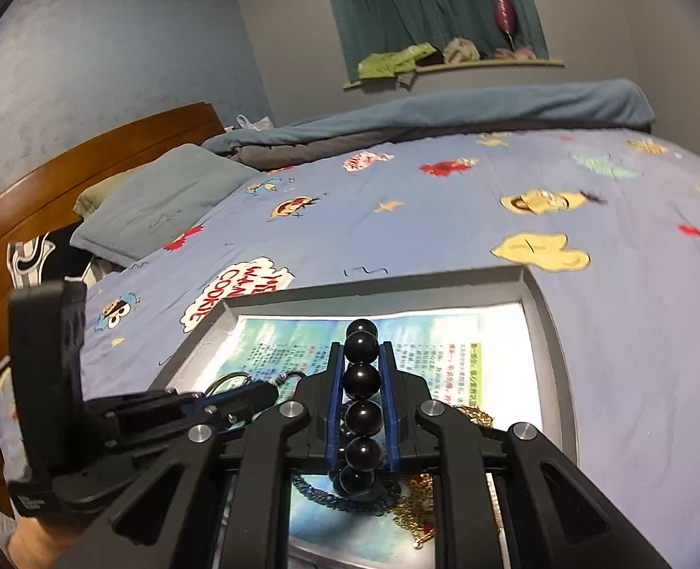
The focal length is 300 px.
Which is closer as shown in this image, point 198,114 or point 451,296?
point 451,296

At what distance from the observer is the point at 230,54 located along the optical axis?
159.4cm

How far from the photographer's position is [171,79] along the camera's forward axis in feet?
3.95

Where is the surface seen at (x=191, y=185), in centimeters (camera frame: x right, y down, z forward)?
(-56.8, -34.9, 91.0)

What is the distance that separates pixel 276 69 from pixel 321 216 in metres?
2.19

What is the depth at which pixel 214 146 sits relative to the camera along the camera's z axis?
120.2 centimetres

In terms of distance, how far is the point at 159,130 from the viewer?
3.778ft

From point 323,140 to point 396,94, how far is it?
123.4 centimetres

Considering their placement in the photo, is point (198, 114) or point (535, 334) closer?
point (535, 334)

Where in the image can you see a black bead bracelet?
[363,379]

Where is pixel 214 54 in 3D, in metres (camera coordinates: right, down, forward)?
(-0.969, -1.607, 1.461)

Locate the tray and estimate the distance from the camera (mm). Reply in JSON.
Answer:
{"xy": [551, 350], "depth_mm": 132}

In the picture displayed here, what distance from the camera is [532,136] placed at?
25.68 inches

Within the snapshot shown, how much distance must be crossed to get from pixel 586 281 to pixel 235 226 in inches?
25.79

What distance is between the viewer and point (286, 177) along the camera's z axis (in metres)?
0.88

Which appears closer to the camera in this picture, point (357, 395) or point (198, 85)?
point (357, 395)

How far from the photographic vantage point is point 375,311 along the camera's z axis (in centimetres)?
24.7

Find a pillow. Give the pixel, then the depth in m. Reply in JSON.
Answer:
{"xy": [160, 201], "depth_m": 0.797}

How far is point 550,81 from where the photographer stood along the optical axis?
1336mm

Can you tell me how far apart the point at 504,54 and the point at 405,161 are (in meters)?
2.04
